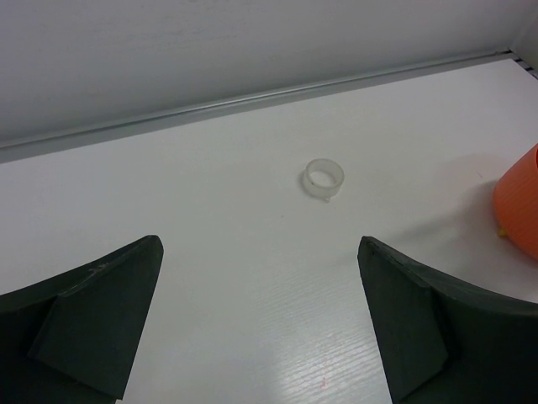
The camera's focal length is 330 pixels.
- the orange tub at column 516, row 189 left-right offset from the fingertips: 286 mm to the right
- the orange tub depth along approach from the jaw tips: 167 mm
